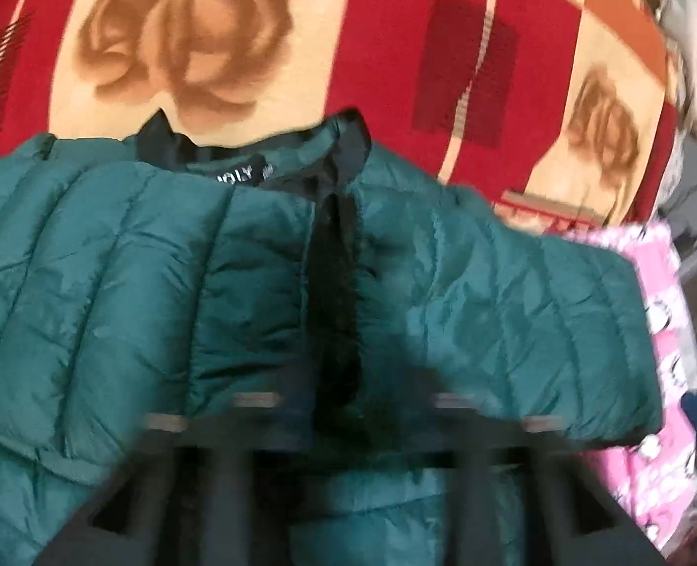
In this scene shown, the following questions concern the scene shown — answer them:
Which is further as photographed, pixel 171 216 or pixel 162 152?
pixel 162 152

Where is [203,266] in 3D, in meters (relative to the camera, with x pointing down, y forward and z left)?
(-0.007, 0.127, 0.065)

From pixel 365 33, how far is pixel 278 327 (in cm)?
22.4

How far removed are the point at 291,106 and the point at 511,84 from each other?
21.5 cm

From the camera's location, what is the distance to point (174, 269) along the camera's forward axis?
12.0 cm

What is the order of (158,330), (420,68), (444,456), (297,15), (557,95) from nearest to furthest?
(444,456)
(158,330)
(297,15)
(420,68)
(557,95)

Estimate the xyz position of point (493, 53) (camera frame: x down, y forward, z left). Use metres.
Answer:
(-0.214, 0.203, -0.136)

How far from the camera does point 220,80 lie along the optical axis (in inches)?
7.07

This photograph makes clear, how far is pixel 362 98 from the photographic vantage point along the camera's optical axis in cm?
21.1

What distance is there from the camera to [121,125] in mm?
171

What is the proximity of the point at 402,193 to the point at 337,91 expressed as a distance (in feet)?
0.32

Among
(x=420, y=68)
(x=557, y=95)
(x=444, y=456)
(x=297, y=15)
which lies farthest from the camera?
(x=557, y=95)

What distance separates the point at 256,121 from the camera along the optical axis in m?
0.20

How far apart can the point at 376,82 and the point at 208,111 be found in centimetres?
13.3

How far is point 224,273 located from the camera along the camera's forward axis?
0.424 ft

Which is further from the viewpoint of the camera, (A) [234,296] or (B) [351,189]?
(B) [351,189]

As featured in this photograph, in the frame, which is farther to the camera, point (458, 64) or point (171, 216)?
point (458, 64)

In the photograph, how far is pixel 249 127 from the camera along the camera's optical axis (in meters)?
0.20

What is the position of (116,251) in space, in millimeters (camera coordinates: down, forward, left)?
(-14, 113, 109)

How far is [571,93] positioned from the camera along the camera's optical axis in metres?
0.23

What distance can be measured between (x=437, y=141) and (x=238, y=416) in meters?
0.26

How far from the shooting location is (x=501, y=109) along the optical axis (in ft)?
0.78

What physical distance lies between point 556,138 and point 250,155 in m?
0.33
